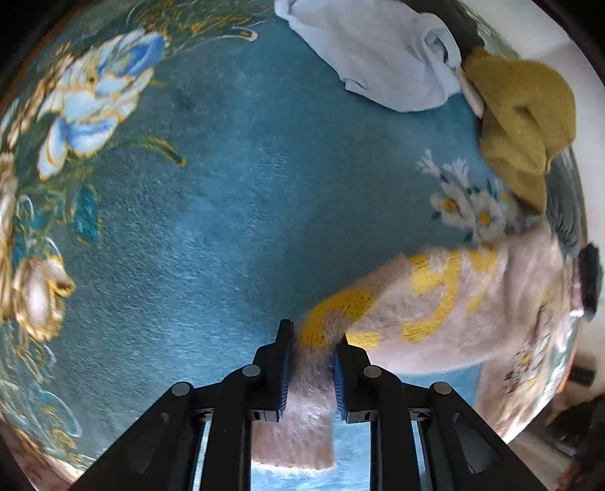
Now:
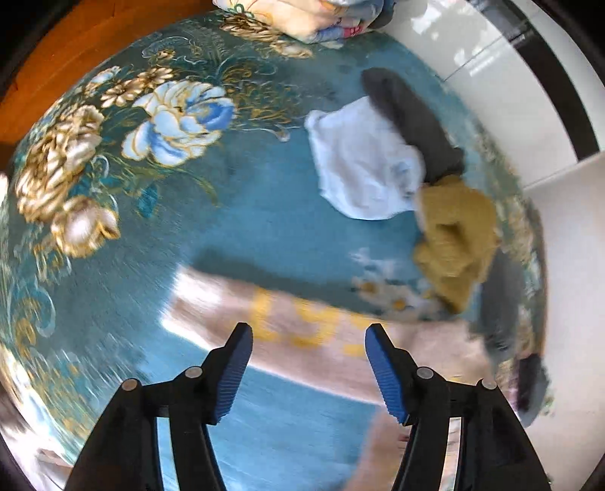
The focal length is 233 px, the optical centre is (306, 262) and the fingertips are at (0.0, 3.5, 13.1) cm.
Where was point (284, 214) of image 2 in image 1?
[299, 131]
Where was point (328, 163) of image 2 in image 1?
[336, 46]
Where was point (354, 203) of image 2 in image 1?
[396, 91]
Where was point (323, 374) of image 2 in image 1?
[444, 356]
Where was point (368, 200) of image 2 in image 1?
[411, 84]
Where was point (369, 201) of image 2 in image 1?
[413, 85]
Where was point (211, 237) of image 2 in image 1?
[195, 216]
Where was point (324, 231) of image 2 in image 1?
[372, 139]
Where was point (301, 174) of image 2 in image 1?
[299, 69]
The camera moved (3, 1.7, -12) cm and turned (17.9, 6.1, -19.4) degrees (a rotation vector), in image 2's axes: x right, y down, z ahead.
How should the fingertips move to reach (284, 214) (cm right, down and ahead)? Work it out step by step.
Same point in image 1: (299, 131)
Lens distortion: too large to triangulate
Estimated depth ≈ 29.3 cm
Right of the camera ≈ -2.8 cm
Down from the camera ≈ -6.2 cm
Offset = (right, down, depth) - fingertips = (-2.8, -6.2, 29.3) - (0.0, 3.5, 13.1) = (-2.8, -9.7, 16.2) cm
Would closing now pinch that exact spot? no
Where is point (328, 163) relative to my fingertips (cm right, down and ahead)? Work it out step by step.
Same point in image 1: (336, 46)
Lens distortion: too large to triangulate
Estimated depth ≈ 31.4 cm
Right of the camera ≈ 3.2 cm
Down from the camera ≈ -14.3 cm
Offset = (right, down, depth) - fingertips = (3.2, -14.3, 31.4) - (0.0, 3.5, 13.1) = (3.2, -17.8, 18.3) cm
Would closing now pinch that exact spot? no
